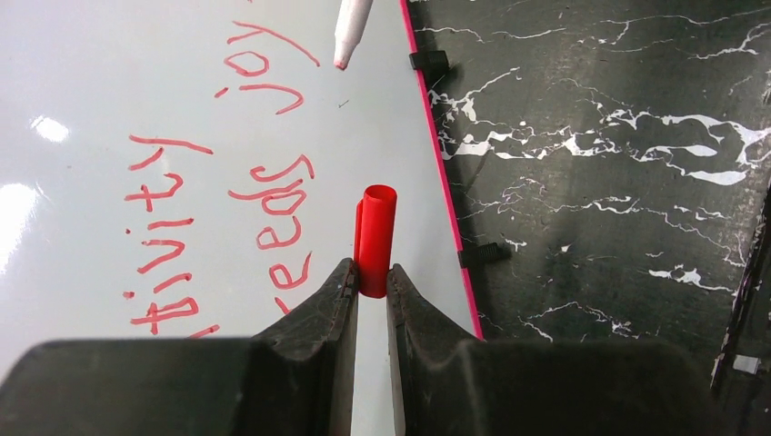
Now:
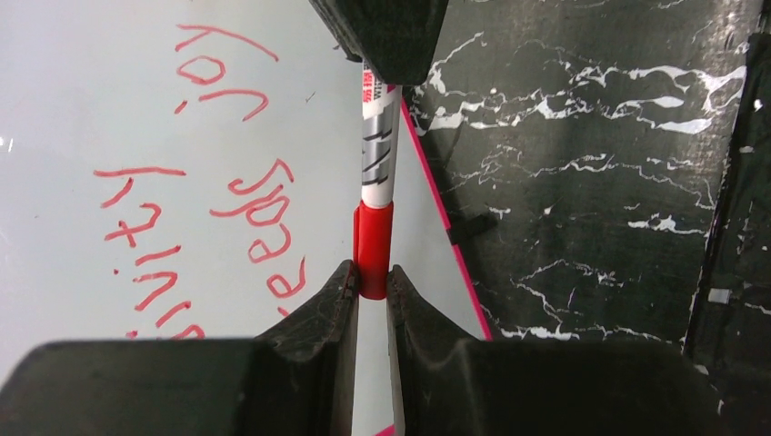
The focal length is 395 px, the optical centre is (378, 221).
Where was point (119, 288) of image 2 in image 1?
[127, 248]
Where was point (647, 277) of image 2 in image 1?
[666, 332]
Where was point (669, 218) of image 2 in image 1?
[694, 271]
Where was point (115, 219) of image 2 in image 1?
[139, 182]
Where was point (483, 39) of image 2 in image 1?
[518, 74]
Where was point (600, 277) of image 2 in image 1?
[614, 326]
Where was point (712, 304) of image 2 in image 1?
[737, 372]
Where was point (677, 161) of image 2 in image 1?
[707, 212]
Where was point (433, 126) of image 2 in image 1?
[459, 152]
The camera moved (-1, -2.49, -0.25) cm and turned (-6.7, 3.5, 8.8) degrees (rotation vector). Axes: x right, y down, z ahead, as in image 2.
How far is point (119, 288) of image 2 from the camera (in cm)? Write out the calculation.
In image 1: (127, 248)
Lens distortion: small
With the camera's turn undone = (127, 248) rotated by (6.7, -3.5, -8.8) degrees = (98, 243)
Parallax in y = 243 − 288 = -45 px
Pixels from centre = 243 − 221 = 22 px
Depth = (focal length × move down − pixels from centre × move ahead) ÷ parallax = (395 × (-2.49) − 22 × (-0.25)) ÷ (-45) = (-983.55 − (-5.5)) ÷ (-45) = -978.05 ÷ (-45) = 21.7 cm
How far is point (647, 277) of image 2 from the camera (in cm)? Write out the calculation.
In image 1: (666, 332)
Lens distortion: small
With the camera's turn undone = (666, 332) rotated by (6.7, -3.5, -8.8) degrees = (635, 240)
Parallax in y = 240 − 277 = -37 px
Pixels from centre = 240 − 221 = 19 px
Depth = (focal length × move down − pixels from centre × move ahead) ÷ parallax = (395 × (-2.49) − 19 × (-0.25)) ÷ (-37) = (-983.55 − (-4.75)) ÷ (-37) = -978.8 ÷ (-37) = 26.5 cm
